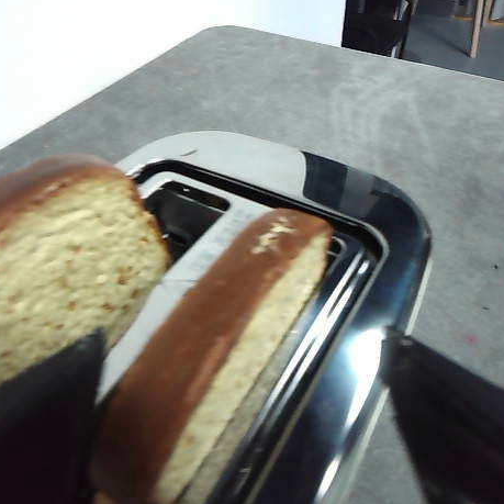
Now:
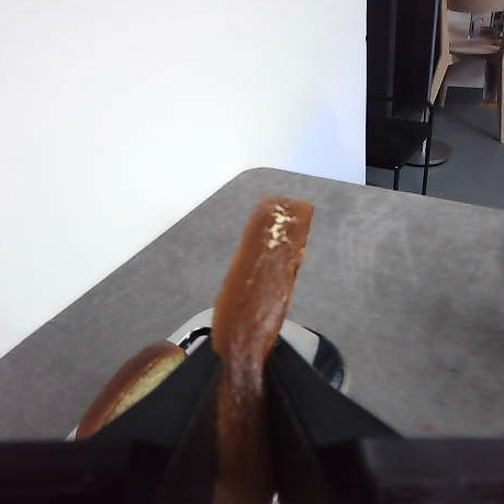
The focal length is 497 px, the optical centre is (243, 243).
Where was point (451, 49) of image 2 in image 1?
out of view
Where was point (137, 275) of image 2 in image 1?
[62, 139]
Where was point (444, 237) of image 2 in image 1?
[463, 112]
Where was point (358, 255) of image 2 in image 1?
[358, 128]
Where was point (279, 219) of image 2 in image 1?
moved
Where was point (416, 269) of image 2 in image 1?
[433, 146]
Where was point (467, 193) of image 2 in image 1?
hidden
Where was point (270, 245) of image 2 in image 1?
moved
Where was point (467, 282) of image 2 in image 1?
[498, 163]
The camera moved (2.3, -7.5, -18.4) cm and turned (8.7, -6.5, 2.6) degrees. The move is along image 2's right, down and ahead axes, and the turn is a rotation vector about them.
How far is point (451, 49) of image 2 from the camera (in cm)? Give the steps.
In image 1: out of view, so can't triangulate
Depth ≈ 282.8 cm
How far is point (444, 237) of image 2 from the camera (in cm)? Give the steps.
In image 1: (463, 112)
Lens distortion: small
Corrected for the turn = (463, 112) rotated by (-8.7, 6.5, -2.6) degrees = (522, 174)
Shift in x = 522 - 444 = 78 px
Pixels from centre = 522 - 243 = 279 px
Depth = (focal length × move right - pixels from centre × move ahead) / shift = (497 × 2.3 - 279 × (-18.4)) / 78 = (1143.1 - (-5133.6)) / 78 = 6276.7 / 78 = 80.5 cm
